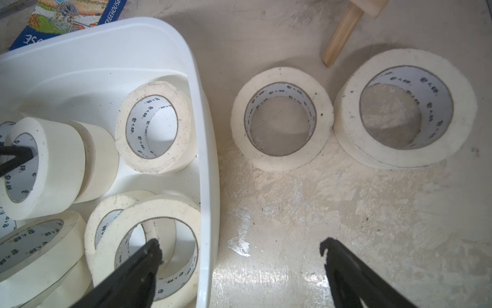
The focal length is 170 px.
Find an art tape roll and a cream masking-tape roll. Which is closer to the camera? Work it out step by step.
Art tape roll: pixel (414, 69), depth ≈ 17.7 cm
Cream masking-tape roll: pixel (41, 250), depth ≈ 20.2 cm
Depths: 17.7 < 20.2
Closer: art tape roll
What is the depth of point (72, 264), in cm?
22.0
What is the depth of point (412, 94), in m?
0.202
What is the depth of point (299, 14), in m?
0.242
